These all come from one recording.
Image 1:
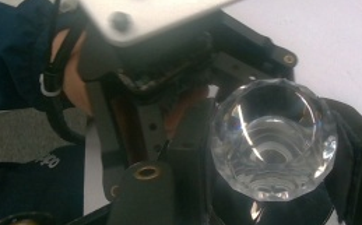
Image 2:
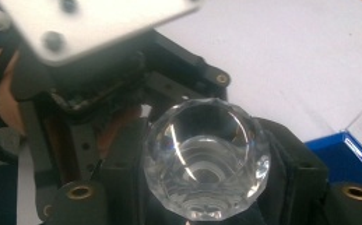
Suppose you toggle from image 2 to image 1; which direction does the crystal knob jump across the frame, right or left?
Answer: Right.
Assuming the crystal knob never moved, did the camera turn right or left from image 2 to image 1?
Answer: Left.
